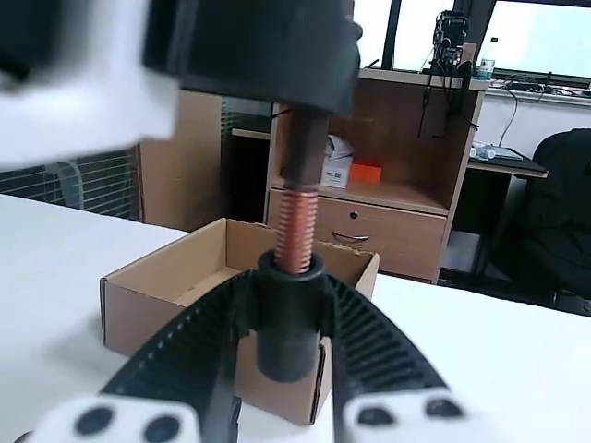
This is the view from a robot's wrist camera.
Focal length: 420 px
shallower of point (123, 317) and the black sleeve at pixel (291, 337) = black sleeve at pixel (291, 337)
camera depth of point (345, 325) (centimetres) = 10.4
sensor-to-point (206, 179) distance (centimetres) = 155.8
est. distance point (345, 325) to the black sleeve at pixel (291, 337) (centimetres) = 2.5
camera proximity point (228, 243) vs point (519, 237) = point (228, 243)
camera-nearest of point (532, 158) and point (365, 115) = point (365, 115)
d(point (123, 317), point (228, 243)) (centimetres) = 14.5
